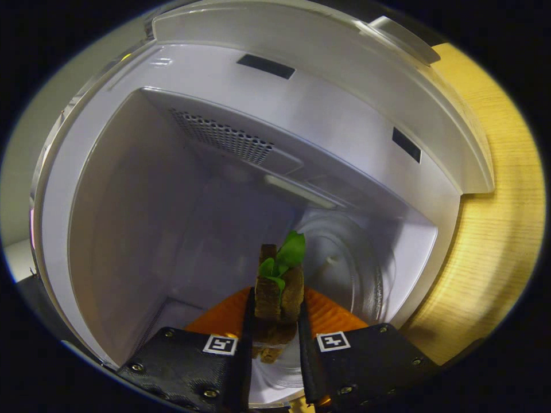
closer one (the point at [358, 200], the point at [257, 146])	the point at [257, 146]
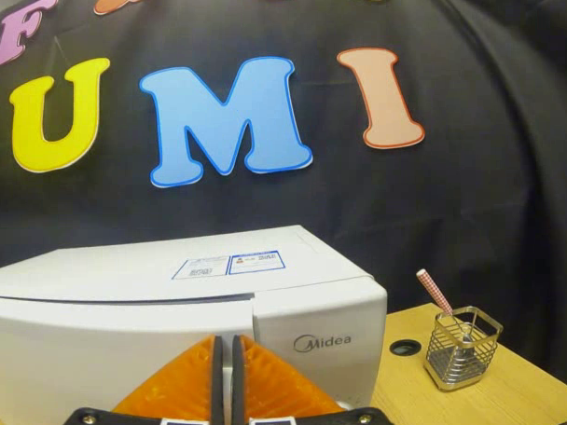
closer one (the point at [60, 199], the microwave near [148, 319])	the microwave near [148, 319]
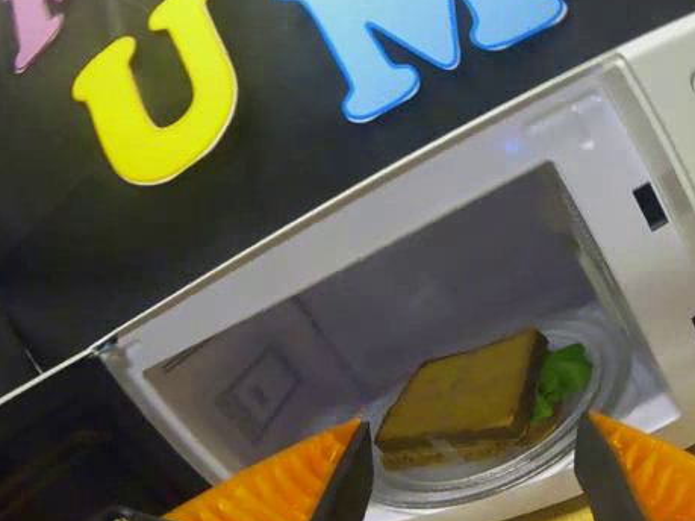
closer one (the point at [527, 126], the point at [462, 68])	the point at [527, 126]
